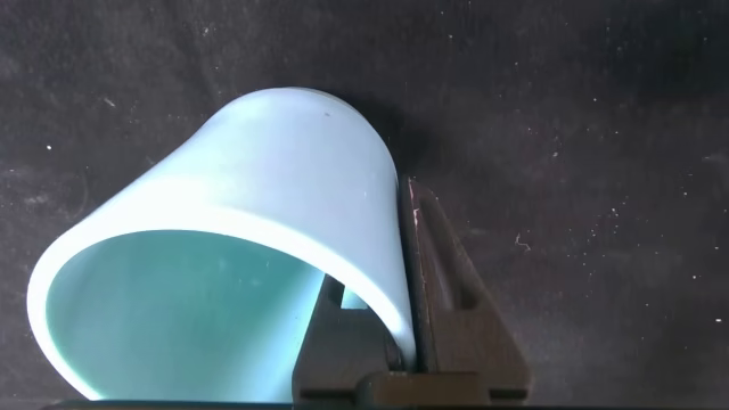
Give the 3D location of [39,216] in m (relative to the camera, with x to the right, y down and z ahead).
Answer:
(-0.160, 0.004, 0.182)

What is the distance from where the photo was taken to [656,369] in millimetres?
221

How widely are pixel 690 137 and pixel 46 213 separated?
287 mm

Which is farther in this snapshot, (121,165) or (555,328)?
(555,328)

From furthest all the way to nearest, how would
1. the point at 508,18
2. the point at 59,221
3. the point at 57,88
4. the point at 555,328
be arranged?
the point at 555,328, the point at 59,221, the point at 57,88, the point at 508,18

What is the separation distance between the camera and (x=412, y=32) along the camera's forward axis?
0.127 metres

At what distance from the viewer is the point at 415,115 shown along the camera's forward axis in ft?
0.471

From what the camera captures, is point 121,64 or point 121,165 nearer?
point 121,64

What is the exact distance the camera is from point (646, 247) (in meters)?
0.172

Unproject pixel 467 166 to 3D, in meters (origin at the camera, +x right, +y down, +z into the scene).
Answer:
(0.044, -0.018, 0.154)

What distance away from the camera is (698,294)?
18.6 centimetres

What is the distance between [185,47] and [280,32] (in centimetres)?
3.6

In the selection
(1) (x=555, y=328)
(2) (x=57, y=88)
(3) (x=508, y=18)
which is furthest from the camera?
(1) (x=555, y=328)

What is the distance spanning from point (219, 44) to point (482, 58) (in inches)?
3.73

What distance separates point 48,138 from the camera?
158mm

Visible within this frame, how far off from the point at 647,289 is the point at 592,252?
42 mm

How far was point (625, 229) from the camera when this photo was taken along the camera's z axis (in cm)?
16.7

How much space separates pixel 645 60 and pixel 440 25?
7.3 cm

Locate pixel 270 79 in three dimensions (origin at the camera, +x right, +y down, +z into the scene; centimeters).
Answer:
(-3.4, -4.9, 13.9)

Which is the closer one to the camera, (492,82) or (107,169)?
(492,82)

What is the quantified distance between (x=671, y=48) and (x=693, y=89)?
0.019 metres

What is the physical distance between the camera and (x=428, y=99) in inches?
5.50

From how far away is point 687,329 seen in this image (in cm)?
20.1
